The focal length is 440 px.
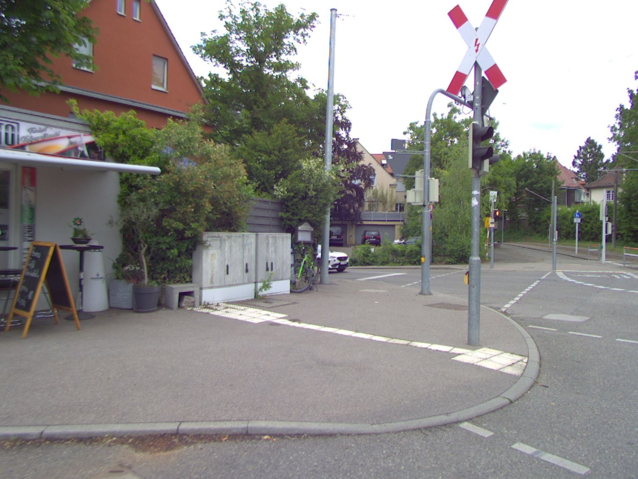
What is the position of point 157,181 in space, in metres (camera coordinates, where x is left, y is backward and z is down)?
(3.02, -8.25, -1.03)

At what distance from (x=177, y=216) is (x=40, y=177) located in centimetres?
232

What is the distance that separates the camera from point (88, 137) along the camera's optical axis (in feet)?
26.4

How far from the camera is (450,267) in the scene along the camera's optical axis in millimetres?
23507

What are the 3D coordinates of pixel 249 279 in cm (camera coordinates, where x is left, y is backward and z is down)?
(149, -948, 82)

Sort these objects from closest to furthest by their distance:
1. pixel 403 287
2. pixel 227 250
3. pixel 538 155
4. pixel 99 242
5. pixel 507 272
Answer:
pixel 99 242
pixel 227 250
pixel 403 287
pixel 507 272
pixel 538 155

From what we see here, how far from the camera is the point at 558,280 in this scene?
50.9ft

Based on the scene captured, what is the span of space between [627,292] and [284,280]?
30.9 feet

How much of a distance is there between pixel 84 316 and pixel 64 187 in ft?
7.62

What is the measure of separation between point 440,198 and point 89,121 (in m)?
8.40

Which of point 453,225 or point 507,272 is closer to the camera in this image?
point 507,272

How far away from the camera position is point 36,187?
743cm

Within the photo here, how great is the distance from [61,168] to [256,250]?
13.5ft

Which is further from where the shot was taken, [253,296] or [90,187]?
[253,296]

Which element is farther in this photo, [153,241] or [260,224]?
[260,224]

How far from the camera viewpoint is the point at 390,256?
2841 cm

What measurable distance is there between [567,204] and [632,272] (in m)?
45.9

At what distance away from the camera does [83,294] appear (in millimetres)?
7702

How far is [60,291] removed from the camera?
7772 mm

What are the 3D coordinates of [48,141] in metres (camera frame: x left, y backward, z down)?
(4.61, -7.51, -1.60)

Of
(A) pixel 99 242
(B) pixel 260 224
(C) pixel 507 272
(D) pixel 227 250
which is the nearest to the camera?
(A) pixel 99 242

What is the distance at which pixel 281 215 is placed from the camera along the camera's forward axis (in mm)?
11381

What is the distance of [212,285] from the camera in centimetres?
866
